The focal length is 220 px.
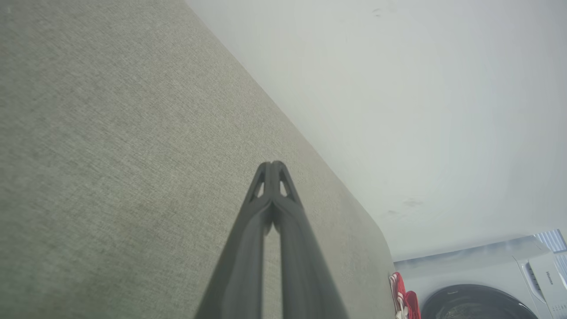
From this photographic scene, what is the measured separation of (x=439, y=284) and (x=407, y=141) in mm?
863

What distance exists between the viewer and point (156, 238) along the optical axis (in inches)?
6.08

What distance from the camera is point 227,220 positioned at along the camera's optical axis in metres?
0.208

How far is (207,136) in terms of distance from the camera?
23.4 cm

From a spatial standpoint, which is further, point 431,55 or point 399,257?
point 399,257

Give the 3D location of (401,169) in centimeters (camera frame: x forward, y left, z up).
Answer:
(76.1, -42.3, -6.1)

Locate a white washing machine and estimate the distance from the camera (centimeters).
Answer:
(487,283), 91.1 centimeters

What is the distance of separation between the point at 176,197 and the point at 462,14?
656 millimetres

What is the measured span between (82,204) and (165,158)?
0.216 ft

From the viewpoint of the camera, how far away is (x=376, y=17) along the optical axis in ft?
1.565

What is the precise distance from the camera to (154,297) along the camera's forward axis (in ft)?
0.461

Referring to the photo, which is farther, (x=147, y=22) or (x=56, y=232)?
(x=147, y=22)

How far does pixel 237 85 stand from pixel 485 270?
1.338 m

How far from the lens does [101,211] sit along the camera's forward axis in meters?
0.135

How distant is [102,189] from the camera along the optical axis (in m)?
0.140

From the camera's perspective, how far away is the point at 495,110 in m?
0.591

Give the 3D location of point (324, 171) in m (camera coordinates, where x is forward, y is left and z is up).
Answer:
(0.476, -0.094, -0.042)

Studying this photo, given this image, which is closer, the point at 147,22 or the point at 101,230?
the point at 101,230
